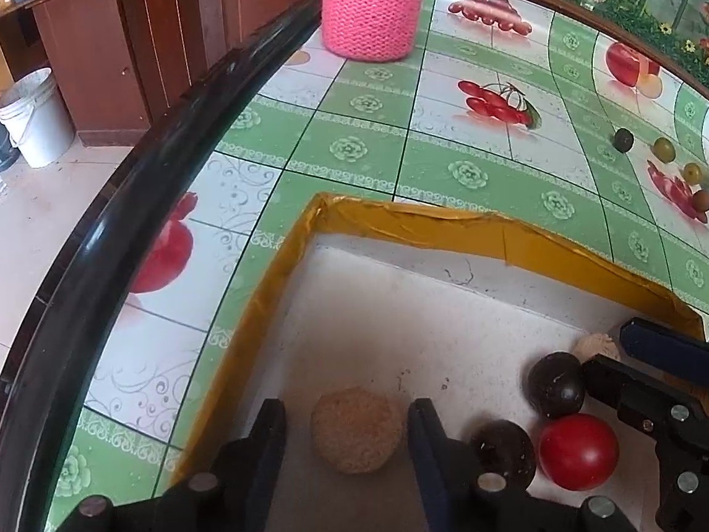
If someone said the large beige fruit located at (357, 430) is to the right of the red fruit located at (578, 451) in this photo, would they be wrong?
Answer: yes
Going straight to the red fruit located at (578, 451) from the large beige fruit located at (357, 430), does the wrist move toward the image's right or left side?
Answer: right
